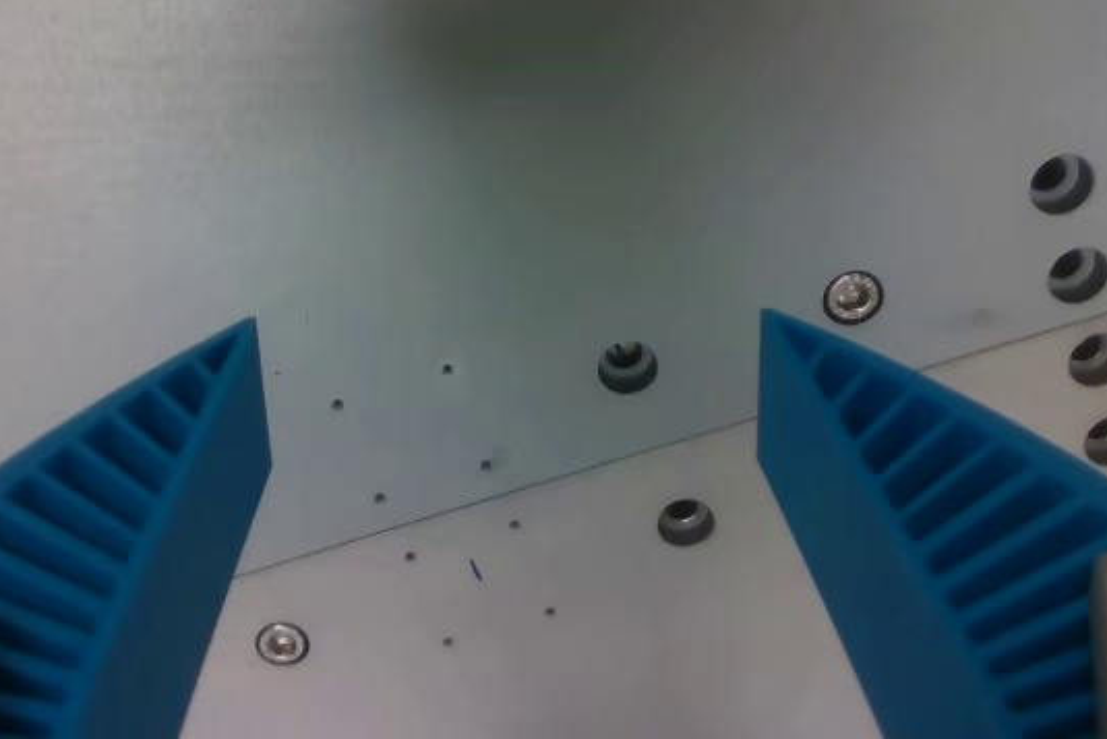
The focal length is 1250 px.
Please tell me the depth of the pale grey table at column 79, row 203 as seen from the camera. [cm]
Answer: Its depth is about 34.9 cm.
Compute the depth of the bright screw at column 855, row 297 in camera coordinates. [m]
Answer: It's about 0.360 m away.
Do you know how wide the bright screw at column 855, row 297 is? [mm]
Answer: 16 mm wide.
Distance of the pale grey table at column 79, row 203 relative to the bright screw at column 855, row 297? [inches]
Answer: approx 8.7 in
